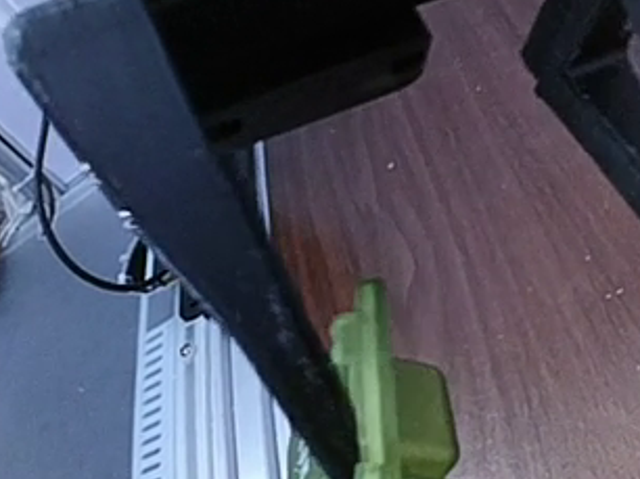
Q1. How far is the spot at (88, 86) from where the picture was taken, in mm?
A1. 82 millimetres

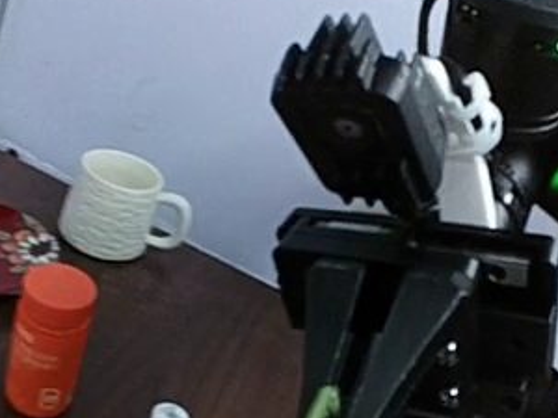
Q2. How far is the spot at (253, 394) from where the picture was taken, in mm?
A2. 547 millimetres

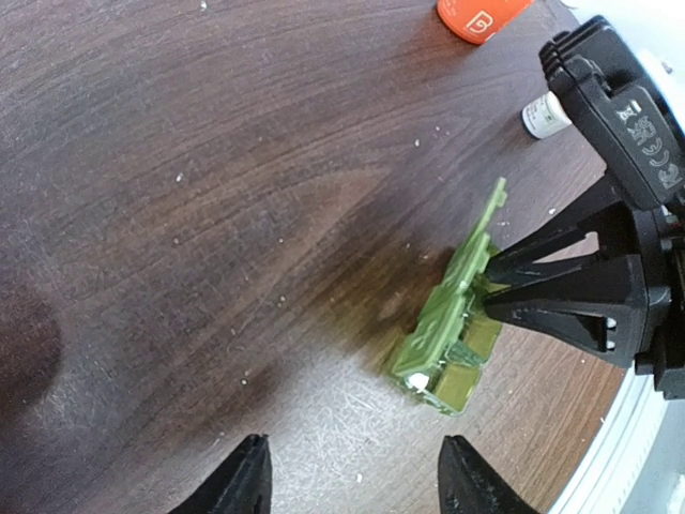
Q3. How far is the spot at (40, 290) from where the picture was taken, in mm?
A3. 111 millimetres

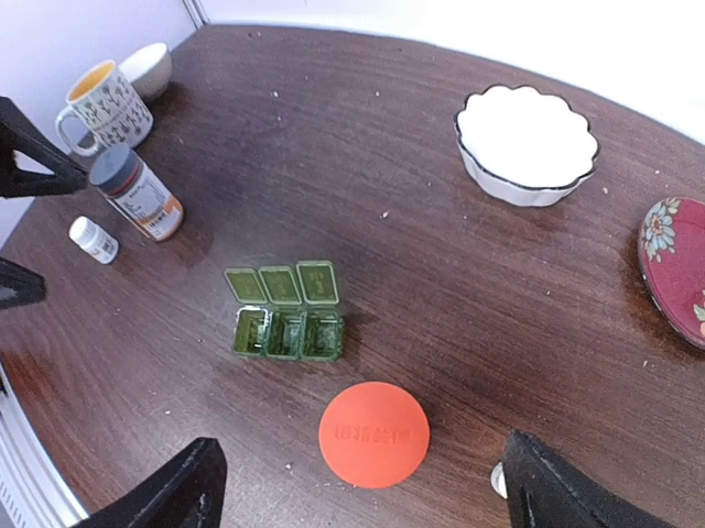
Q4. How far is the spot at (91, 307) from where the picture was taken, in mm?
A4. 350 millimetres

